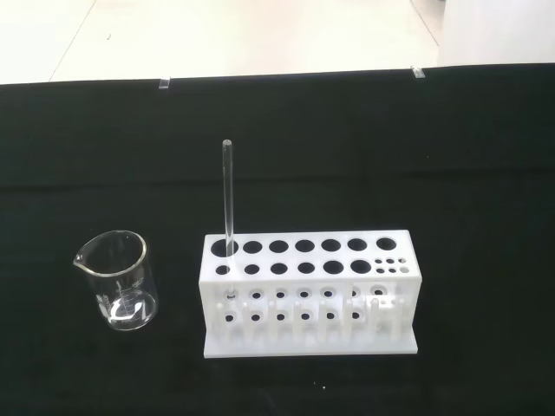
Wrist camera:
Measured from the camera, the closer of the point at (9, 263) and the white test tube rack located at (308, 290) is the white test tube rack located at (308, 290).
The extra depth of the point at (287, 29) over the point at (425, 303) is 213 cm.
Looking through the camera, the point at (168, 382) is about 55 cm away.
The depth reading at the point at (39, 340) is 59 cm.
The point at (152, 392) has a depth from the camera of 55 cm.
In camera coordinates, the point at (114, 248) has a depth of 59 cm.
